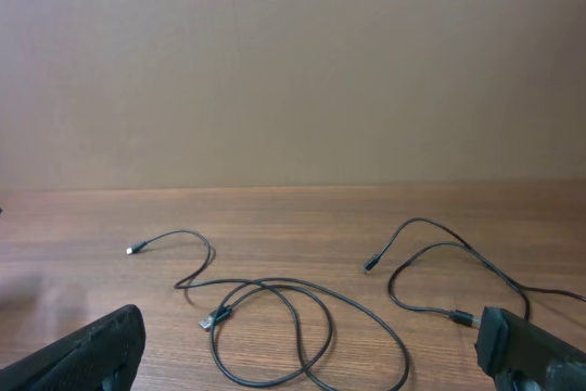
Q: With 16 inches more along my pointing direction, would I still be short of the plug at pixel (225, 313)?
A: no
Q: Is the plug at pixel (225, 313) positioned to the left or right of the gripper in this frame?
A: left
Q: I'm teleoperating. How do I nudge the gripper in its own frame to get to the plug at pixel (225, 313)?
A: left 3.7 inches, down 7.4 inches, forward 8.0 inches
